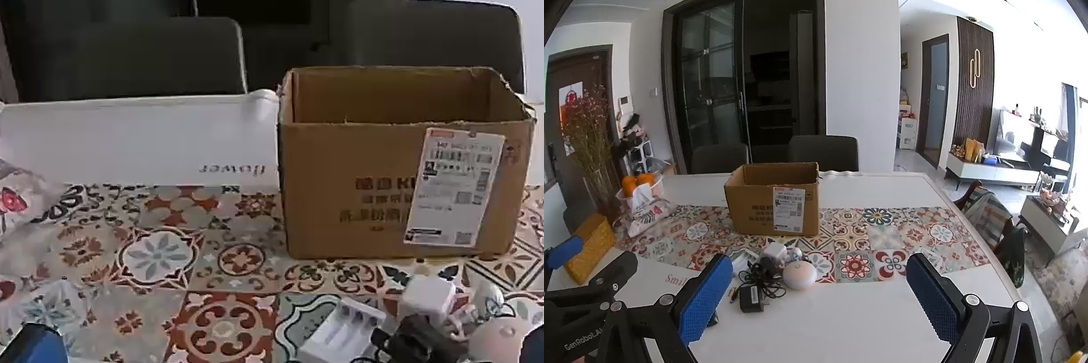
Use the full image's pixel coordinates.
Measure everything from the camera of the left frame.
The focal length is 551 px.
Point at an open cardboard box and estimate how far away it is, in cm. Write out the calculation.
Location: (403, 164)
Edges: (278, 161), (528, 161)
Span in the image = 528 - 278 = 250 px
Physical span ≈ 23.1 cm
Depth = focal length * physical span / span in the image = 551 * 23.1 / 250 = 50.9 cm
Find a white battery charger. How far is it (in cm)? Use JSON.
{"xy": [342, 336], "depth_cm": 45.8}
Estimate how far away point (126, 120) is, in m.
0.894
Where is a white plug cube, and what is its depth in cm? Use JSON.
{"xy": [425, 294], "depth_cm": 46.5}
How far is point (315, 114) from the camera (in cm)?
61.9
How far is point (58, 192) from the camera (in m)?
0.669
